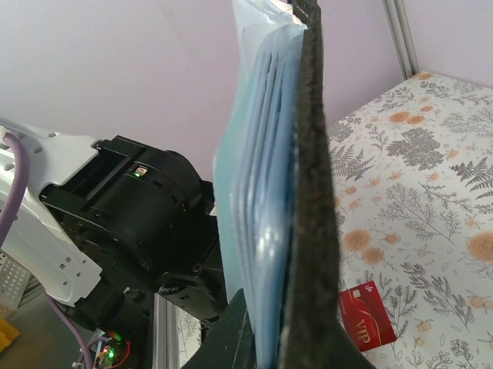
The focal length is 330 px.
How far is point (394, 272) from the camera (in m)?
0.433
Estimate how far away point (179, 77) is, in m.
0.691
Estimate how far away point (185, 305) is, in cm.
23.9
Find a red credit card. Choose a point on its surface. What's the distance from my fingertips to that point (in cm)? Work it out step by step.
Where the fingertips would meet: pixel (281, 304), depth ≈ 9.5 cm
Red credit card: pixel (367, 326), depth ≈ 39.5 cm
Ahead = object depth − fingertip depth = 39.5 − 9.5 = 30.0 cm
Right of the fingertips ≈ 11.0 cm
Down from the fingertips ≈ 13.3 cm
Straight-line distance = √(ahead² + right² + down²) = √(30.0² + 11.0² + 13.3²) = 34.6 cm
